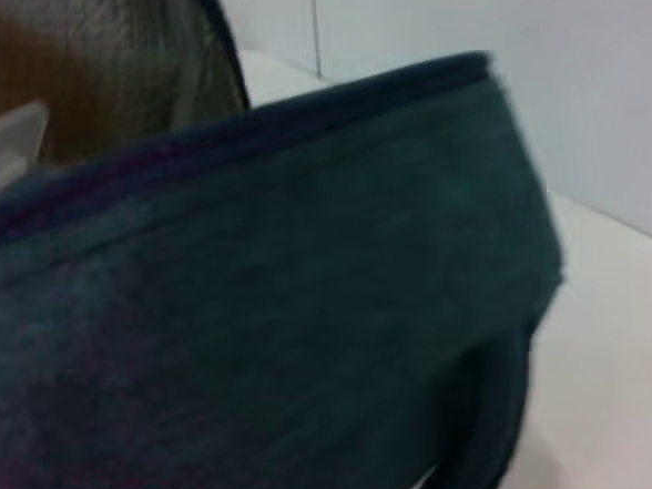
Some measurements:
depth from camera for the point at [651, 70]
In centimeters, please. 34.0 cm.
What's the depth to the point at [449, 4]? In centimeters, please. That's 42.8 cm.
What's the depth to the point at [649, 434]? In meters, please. Depth: 0.268 m.
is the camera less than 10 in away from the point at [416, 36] no
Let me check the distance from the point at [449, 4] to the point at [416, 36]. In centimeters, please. I get 4.0 cm.
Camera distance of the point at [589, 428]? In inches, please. Close to 10.6 in.
